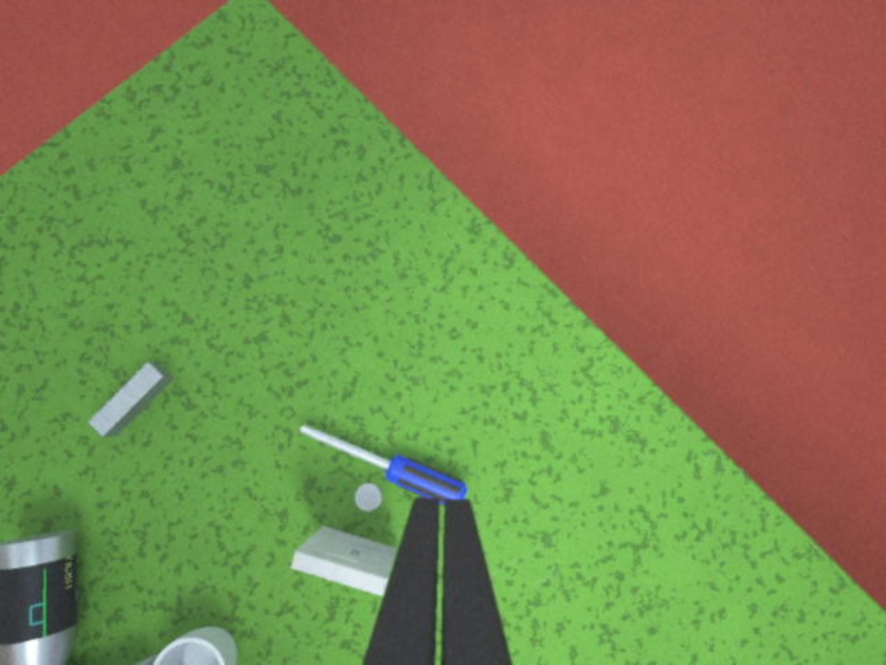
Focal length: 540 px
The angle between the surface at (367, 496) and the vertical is 90 deg.
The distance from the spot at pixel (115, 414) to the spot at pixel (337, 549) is 7 inches.
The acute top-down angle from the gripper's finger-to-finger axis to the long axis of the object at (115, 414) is 50 deg.
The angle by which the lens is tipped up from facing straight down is 10 deg.
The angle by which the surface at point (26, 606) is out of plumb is 70 deg.
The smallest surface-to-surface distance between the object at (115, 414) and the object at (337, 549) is 6 inches.
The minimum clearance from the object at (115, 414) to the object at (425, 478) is 4 inches.
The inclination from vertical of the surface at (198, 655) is 90 deg.
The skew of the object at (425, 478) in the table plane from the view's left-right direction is 23 deg.
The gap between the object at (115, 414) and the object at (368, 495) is 6 inches.
